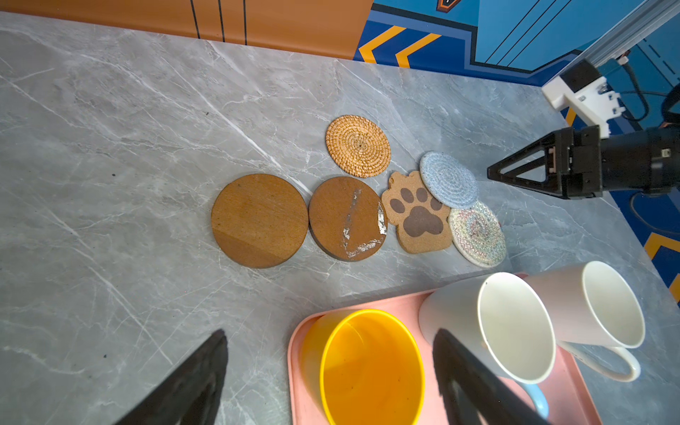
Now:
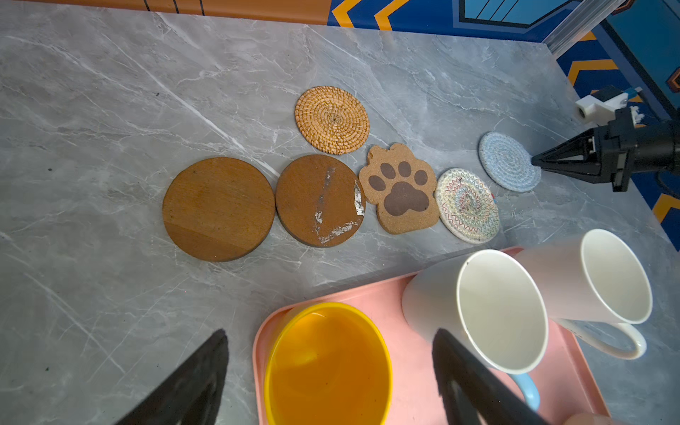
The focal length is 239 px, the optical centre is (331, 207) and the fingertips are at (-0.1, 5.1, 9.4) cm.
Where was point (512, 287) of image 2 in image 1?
[523, 308]
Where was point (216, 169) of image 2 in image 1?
[258, 184]
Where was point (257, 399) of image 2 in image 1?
[291, 398]
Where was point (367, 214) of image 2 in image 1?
[388, 233]
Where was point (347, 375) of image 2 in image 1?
[374, 379]
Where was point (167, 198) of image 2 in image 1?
[215, 207]
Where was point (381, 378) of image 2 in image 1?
[414, 379]
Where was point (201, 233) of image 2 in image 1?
[244, 241]
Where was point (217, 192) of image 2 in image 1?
[258, 205]
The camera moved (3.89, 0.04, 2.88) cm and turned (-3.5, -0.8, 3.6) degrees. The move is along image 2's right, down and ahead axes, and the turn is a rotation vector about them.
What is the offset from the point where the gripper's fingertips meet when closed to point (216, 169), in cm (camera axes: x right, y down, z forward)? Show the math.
Match in image 1: (258, 184)
Lens distortion: small
Without the rotation = (258, 184) rotated by (3.5, 0.8, -3.6) degrees = (259, 174)
Shift in x = 259 − 216 = 43 px
Pixels from centre = 259 − 331 = -72 px
Depth = (focal length × move right − pixels from centre × move ahead) ÷ shift = (239 × 3.89 − (-72) × 2.88) ÷ 43 = (929.71 − (-207.36)) ÷ 43 = 1137.07 ÷ 43 = 26.4 cm
Right of the camera ≈ -12.7 cm
Down from the camera ≈ -3.9 cm
Offset = (right, down, depth) − fingertips = (-12.7, -3.9, 26.4) − (-0.1, 5.1, 9.4) = (-12.6, -9.0, 17.0) cm
If I closed now, would that point be between the fingertips? no
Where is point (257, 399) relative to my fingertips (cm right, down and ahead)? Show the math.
Match in image 1: (291, 398)
Lens distortion: small
Without the rotation = (291, 398) rotated by (3.5, 0.8, -3.6) degrees = (307, 377)
Shift in x = 307 − 257 = 50 px
Pixels from centre = 307 − 331 = -24 px
Depth = (focal length × move right − pixels from centre × move ahead) ÷ shift = (239 × 3.89 − (-24) × 2.88) ÷ 50 = (929.71 − (-69.12)) ÷ 50 = 998.83 ÷ 50 = 20.0 cm
Right of the camera ≈ -6.2 cm
Down from the camera ≈ 15.0 cm
Offset = (right, down, depth) − fingertips = (-6.2, 15.0, 20.0) − (-0.1, 5.1, 9.4) = (-6.1, 9.9, 10.6) cm
If I closed now, would that point be between the fingertips? no
